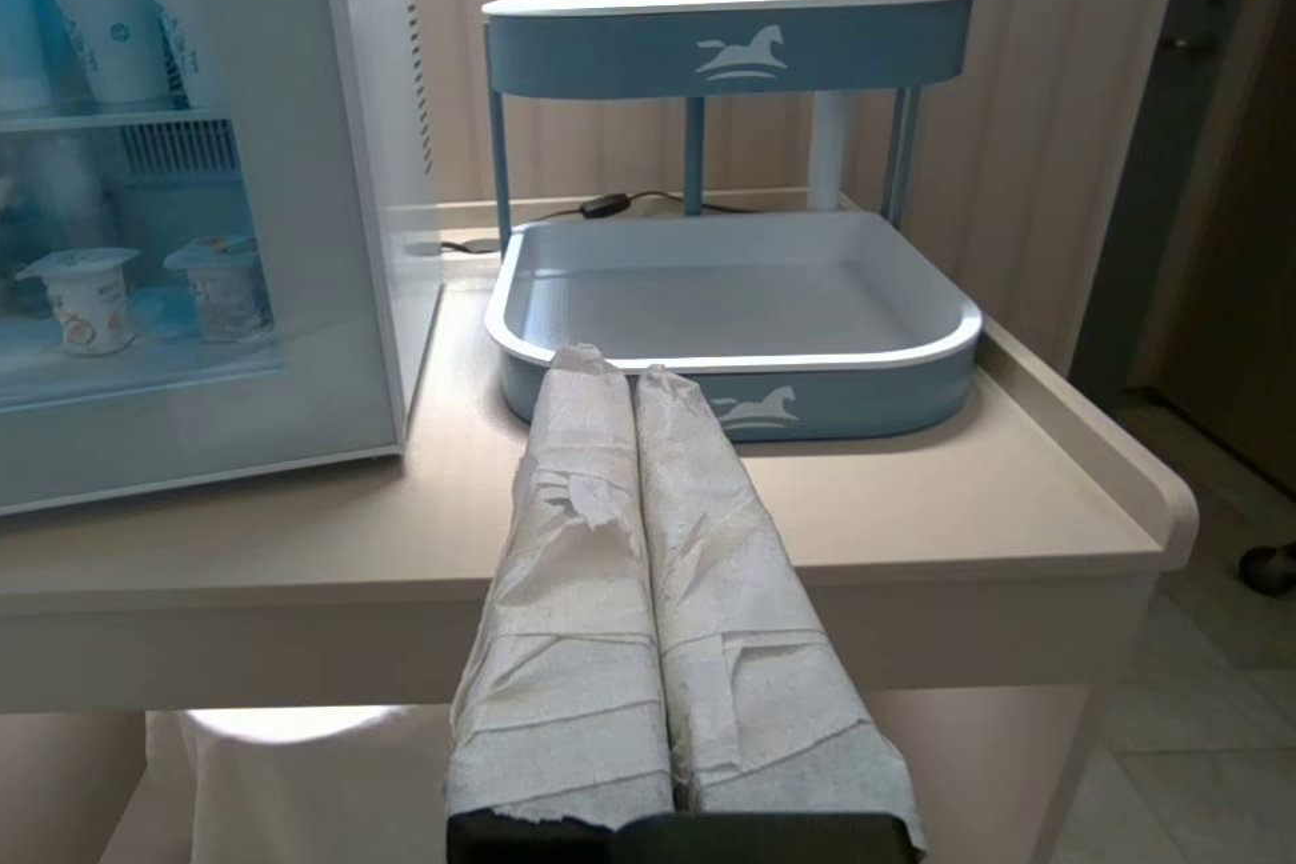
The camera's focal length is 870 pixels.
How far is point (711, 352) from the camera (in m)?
0.68
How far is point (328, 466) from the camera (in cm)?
56.4
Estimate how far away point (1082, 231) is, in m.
1.05
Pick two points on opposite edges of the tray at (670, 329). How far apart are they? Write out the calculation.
Actual size ≈ 32.9 cm
Opposite edges: (491, 336), (982, 319)
Size in pixels = √((982 - 491)² + (336 - 319)²) = 491 px
